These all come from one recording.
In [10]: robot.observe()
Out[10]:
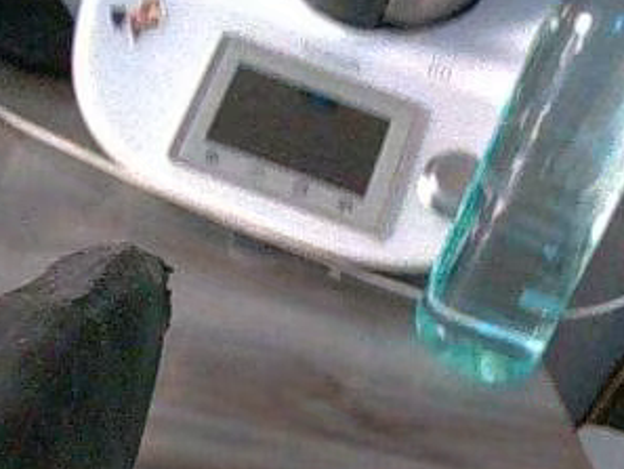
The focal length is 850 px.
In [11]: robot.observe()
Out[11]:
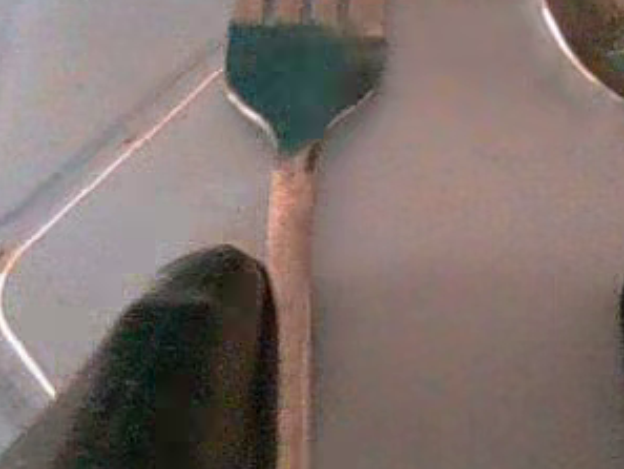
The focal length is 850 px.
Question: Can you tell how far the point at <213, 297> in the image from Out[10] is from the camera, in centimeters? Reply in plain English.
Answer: It's roughly 40.5 cm from the lens.

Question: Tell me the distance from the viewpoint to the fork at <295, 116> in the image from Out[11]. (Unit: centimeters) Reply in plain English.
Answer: 11.6 cm or so.

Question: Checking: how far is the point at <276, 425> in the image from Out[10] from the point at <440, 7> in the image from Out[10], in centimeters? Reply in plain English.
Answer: About 29.5 cm, straight-line.

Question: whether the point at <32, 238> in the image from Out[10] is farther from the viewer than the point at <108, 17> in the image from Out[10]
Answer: no

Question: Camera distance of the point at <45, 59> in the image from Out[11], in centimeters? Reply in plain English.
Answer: 12.7 cm or so.

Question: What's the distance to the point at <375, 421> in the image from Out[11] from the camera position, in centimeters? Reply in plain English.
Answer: That's 9.6 cm.

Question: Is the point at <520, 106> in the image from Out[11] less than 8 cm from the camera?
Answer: no

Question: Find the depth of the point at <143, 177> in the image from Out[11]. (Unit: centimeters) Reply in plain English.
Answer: Depth: 11.5 cm.

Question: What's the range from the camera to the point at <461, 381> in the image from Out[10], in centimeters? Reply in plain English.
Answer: 41.1 cm, roughly.

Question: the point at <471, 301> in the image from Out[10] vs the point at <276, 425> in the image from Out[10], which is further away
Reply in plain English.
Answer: I'd go with the point at <471, 301> in the image from Out[10].

